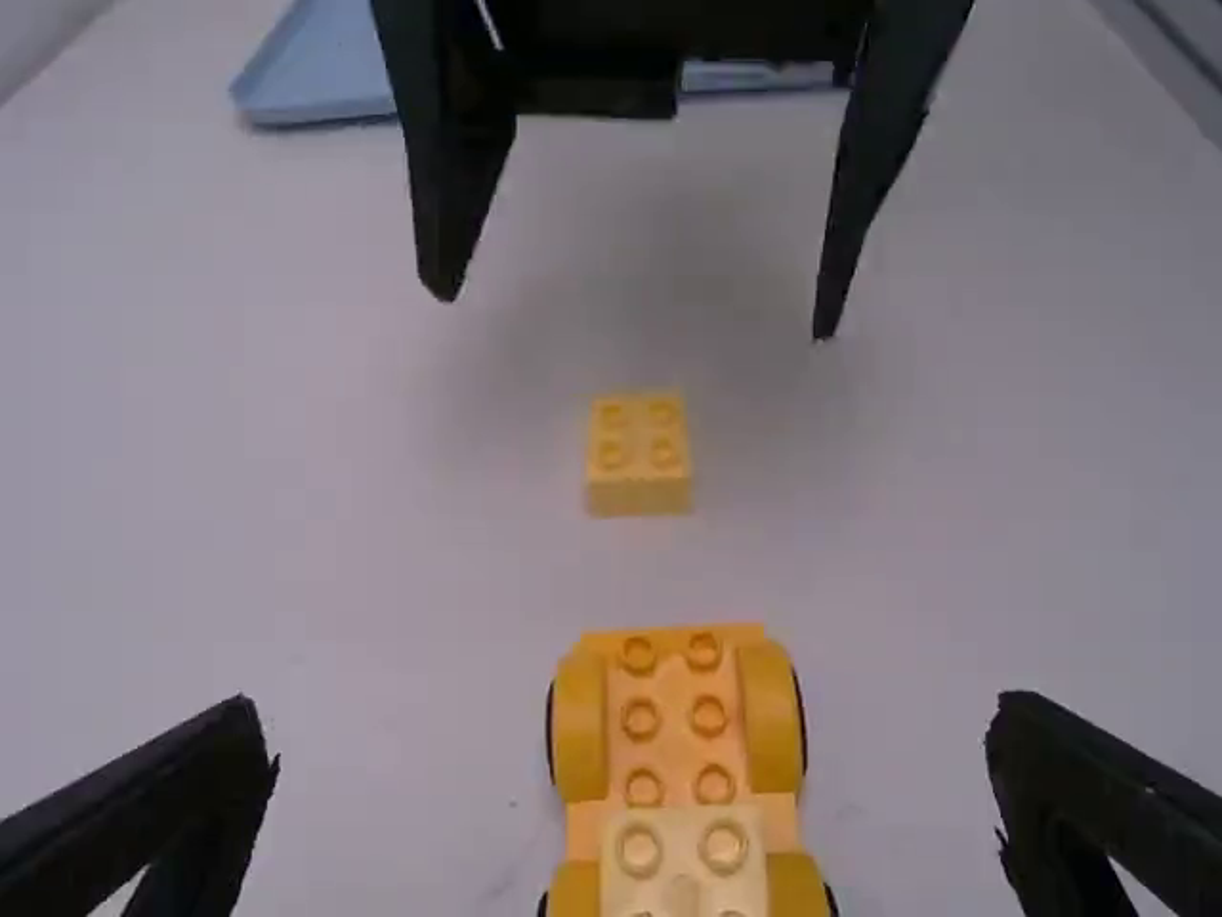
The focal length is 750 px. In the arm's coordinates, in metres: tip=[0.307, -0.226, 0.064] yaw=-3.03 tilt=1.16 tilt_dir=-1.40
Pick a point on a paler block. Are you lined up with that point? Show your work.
Paler block: at (682, 866)
Where the gripper would land if it went straight down: (679, 855)
Gap right in the image ≈ 0.000 m
Gap up in the image ≈ -0.002 m
Image right, in the arm's axes = (cos(yaw), sin(yaw)) = (cos(-3.03), sin(-3.03)) = (-0.994, -0.111)
Image up, in the arm's axes = (-sin(yaw), cos(yaw)) = (0.111, -0.994)
Move = gap right × image right + gap up × image up = 0.000 × (-0.994, -0.111) + (-0.002) × (0.111, -0.994) = (0.000, 0.002) m
New position = tip + move = (0.307, -0.226) + (0.000, 0.002) = (0.307, -0.224) m
Distance to move = √(0.000² + 0.002²) = 0.002 m
Lined up (within 0.02 m)? 0.002 < 0.02, so yes
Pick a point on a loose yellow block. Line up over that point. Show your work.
Loose yellow block: at (640, 457)
Where the gripper would land if it went straight down: (679, 855)
Gap right in the image ≈ -0.007 m
Gap up in the image ≈ 0.115 m
Image right, in the arm's axes = (cos(yaw), sin(yaw)) = (cos(-3.03), sin(-3.03)) = (-0.994, -0.111)
Image up, in the arm's axes = (-sin(yaw), cos(yaw)) = (0.111, -0.994)
Move = gap right × image right + gap up × image up = -0.007 × (-0.994, -0.111) + 0.115 × (0.111, -0.994) = (0.020, -0.114) m
New position = tip + move = (0.307, -0.226) + (0.020, -0.114) = (0.327, -0.340) m
Distance to move = √(0.020² + (-0.114)²) = 0.116 m
Already lined up (within 0.02 m)? 0.116 ≥ 0.02, so no
